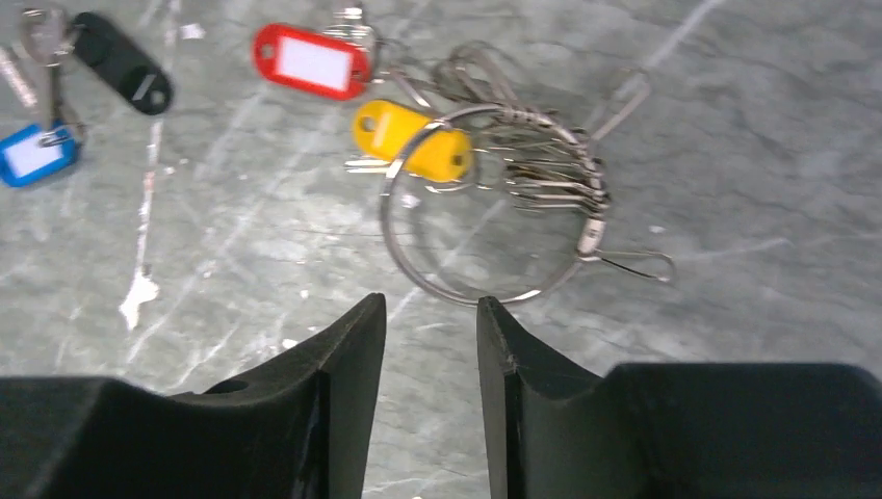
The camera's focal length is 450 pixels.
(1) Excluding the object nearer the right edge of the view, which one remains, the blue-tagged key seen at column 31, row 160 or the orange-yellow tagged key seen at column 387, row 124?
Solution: The blue-tagged key
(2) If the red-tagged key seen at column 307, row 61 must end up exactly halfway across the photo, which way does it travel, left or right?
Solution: Right
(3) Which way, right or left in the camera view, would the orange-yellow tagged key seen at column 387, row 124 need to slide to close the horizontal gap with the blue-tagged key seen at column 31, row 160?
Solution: Left
